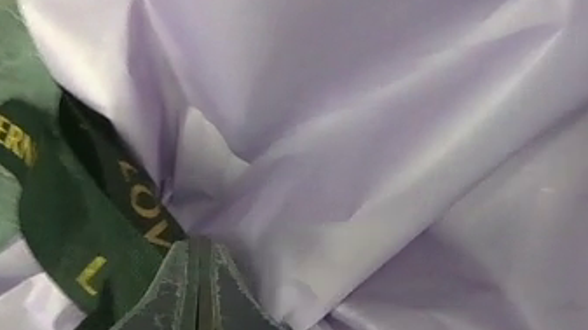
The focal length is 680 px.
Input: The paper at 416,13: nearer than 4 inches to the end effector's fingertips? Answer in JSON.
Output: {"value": true}
